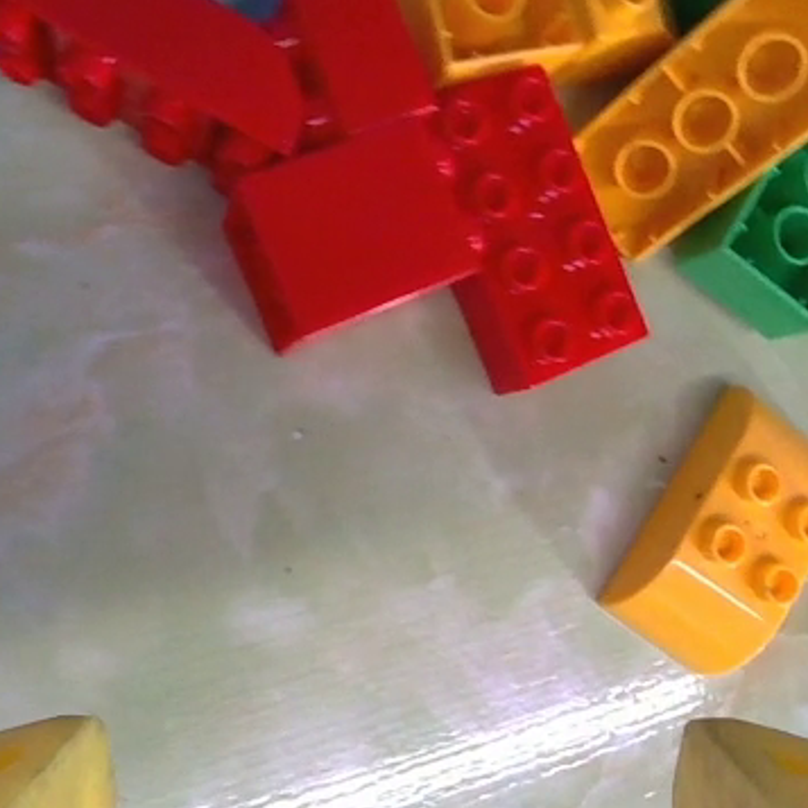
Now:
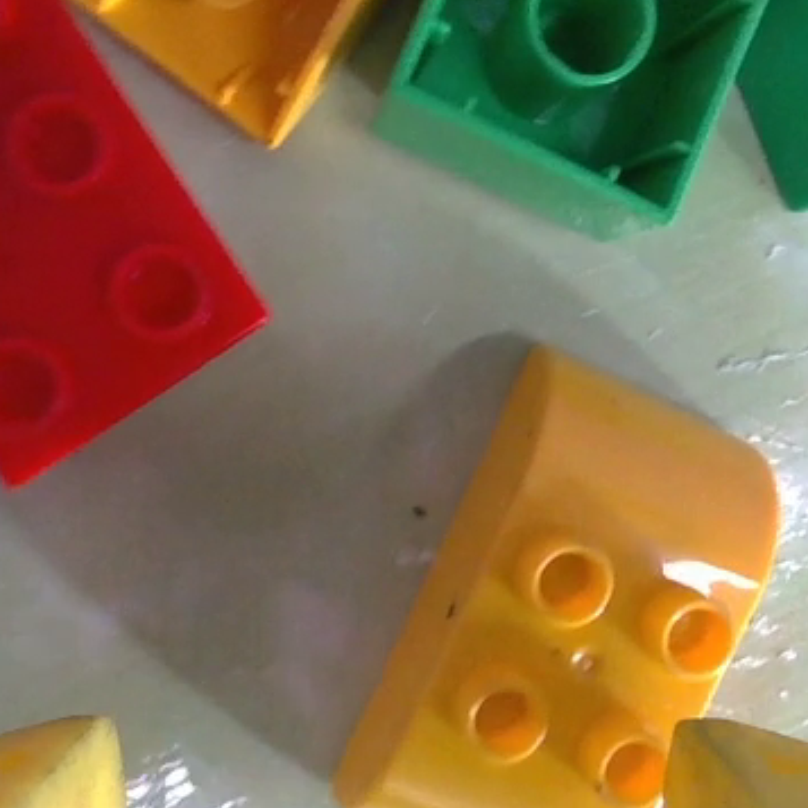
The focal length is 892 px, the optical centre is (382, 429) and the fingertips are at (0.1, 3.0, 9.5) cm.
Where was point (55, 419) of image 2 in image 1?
[565, 359]
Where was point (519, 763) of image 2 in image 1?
[733, 567]
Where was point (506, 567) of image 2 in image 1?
[734, 474]
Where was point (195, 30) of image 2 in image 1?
[614, 204]
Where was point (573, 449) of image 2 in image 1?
[764, 427]
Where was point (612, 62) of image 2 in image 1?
[799, 255]
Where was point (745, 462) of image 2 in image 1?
out of view
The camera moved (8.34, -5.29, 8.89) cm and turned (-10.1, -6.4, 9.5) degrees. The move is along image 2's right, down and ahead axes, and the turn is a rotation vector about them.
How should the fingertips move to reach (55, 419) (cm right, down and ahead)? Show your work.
Match in image 1: (565, 359)
Lens distortion: small
Without the rotation = (565, 359) rotated by (10.1, 6.4, -9.5) degrees = (651, 153)
Parallax in x = 651 - 55 = 596 px
Pixels from centre = 651 - 382 = 269 px
Depth = (focal length * move right - pixels from centre * move ahead) / parallax = (892 * 8.34 - 269 * 8.89) / 596 = (7439.28 - 2391.41) / 596 = 5047.87 / 596 = 8.5 cm
Right of the camera = (x - centre x) * depth / focal length = (55 - 382) * 8.5 / 892 = -3.1 cm
Down from the camera = (y - centre y) * depth / focal length = (419 - 429) * 8.5 / 892 = -0.1 cm
Offset = (right, down, depth) - fingertips = (-3.1, -0.1, 8.5) - (0.1, 3.0, 9.5) = (-3.2, -3.1, -1.0) cm
Is that point where the fingertips would close? no
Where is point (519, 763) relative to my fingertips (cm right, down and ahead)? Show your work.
Match in image 1: (733, 567)
Lens distortion: small
Without the rotation = (733, 567) rotated by (10.1, 6.4, -9.5) degrees = (857, 341)
Parallax in y = 341 - 763 = -422 px
Pixels from centre = 341 - 429 = -88 px
Depth = (focal length * move down - pixels from centre * move ahead) / parallax = (892 * (-5.29) - (-88) * 8.89) / (-422) = (-4718.68 - (-782.32)) / (-422) = -3936.36 / (-422) = 9.3 cm
Right of the camera = (x - centre x) * depth / focal length = (519 - 382) * 9.3 / 892 = 1.4 cm
Down from the camera = (y - centre y) * depth / focal length = (763 - 429) * 9.3 / 892 = 3.5 cm
Offset = (right, down, depth) - fingertips = (1.4, 3.5, 9.3) - (0.1, 3.0, 9.5) = (1.3, 0.5, -0.2) cm
Is that point where the fingertips would close? yes
